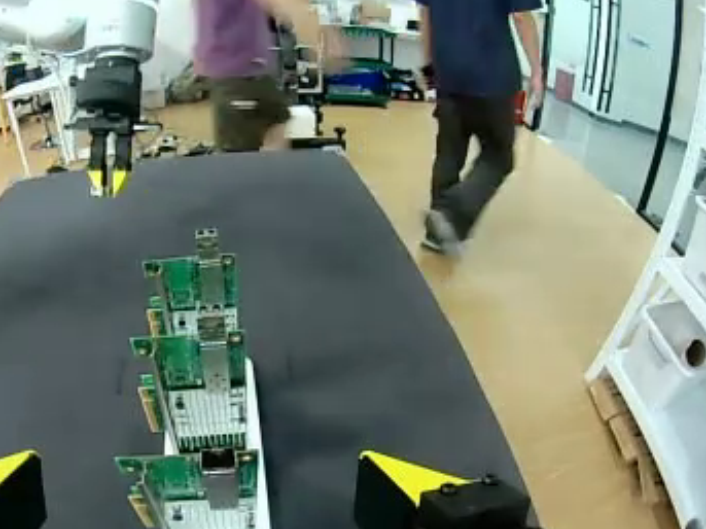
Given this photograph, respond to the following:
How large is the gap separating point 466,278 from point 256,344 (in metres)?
1.519

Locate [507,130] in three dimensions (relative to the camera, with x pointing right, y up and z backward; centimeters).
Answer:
(62.4, 51.0, -156.5)

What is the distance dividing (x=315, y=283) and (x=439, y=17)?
1.346 m

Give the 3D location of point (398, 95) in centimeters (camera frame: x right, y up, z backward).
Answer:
(52.1, 162.0, -402.9)

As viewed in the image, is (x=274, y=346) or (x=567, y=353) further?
(x=567, y=353)

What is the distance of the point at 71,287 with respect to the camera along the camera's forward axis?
17.79 inches

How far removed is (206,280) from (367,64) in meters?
4.013

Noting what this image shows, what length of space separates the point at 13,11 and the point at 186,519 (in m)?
0.643

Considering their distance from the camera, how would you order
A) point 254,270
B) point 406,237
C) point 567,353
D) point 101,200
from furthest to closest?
point 406,237 > point 567,353 > point 101,200 > point 254,270

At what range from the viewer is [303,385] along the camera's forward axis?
38.6 centimetres

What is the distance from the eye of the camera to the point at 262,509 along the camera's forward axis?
0.273 metres

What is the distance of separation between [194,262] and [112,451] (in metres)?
0.180

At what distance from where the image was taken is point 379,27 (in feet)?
12.705

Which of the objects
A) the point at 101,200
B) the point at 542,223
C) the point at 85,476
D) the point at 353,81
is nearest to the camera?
the point at 85,476

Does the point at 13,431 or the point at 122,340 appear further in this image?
the point at 122,340

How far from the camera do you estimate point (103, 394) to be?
0.338 m

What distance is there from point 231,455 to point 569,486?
1315mm

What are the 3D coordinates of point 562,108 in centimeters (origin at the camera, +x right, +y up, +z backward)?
(216.1, 151.4, -373.7)

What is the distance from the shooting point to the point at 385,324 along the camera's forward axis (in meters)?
0.464

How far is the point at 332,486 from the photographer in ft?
1.008

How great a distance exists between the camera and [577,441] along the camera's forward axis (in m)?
1.224

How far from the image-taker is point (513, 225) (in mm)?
2268
